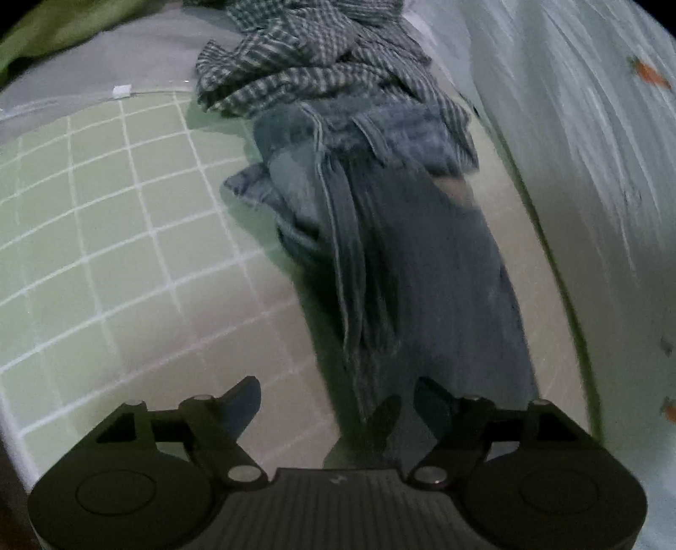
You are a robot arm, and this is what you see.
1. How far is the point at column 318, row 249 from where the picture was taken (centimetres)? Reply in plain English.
Its depth is about 17.7 cm.
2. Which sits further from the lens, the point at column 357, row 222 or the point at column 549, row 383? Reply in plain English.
My answer is the point at column 549, row 383.
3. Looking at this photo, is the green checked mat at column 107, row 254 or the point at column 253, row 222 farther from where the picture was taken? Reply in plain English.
The farther one is the point at column 253, row 222.
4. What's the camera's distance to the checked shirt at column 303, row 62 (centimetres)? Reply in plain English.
The depth is 18.5 cm.
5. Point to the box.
I can't find the box in this picture.
